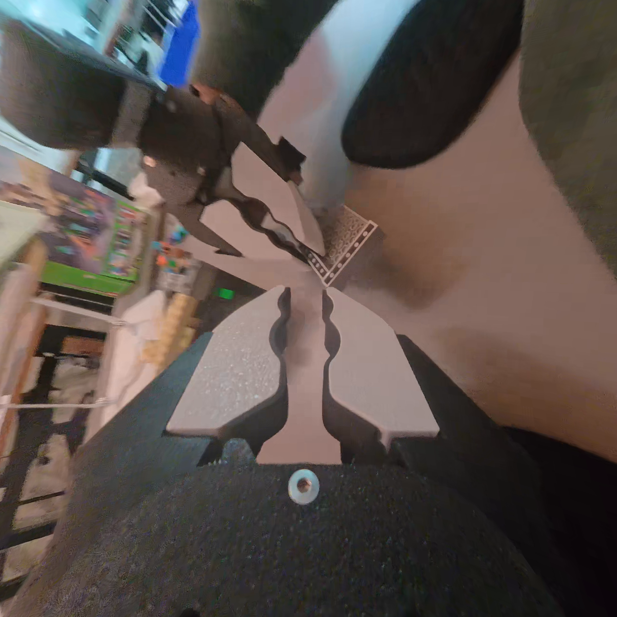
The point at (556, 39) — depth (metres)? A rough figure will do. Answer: 0.15 m
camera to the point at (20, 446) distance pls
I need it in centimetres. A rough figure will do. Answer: 125 cm
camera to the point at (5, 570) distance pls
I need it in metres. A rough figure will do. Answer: 2.36 m
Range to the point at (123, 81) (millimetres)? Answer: 135 mm
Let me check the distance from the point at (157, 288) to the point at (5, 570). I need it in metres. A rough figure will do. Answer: 3.95 m
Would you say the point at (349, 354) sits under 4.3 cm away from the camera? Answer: no
